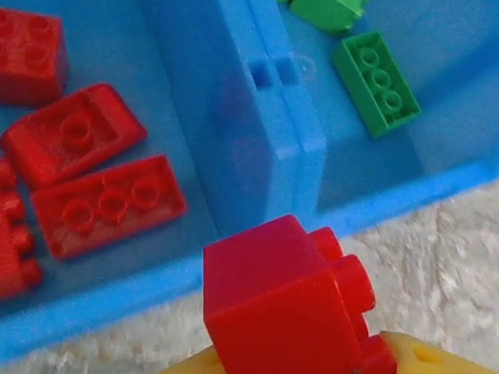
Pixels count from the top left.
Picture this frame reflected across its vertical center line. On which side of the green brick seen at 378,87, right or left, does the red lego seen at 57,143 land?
right
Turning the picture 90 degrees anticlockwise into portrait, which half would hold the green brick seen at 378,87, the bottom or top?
top
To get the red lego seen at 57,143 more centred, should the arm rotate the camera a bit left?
yes
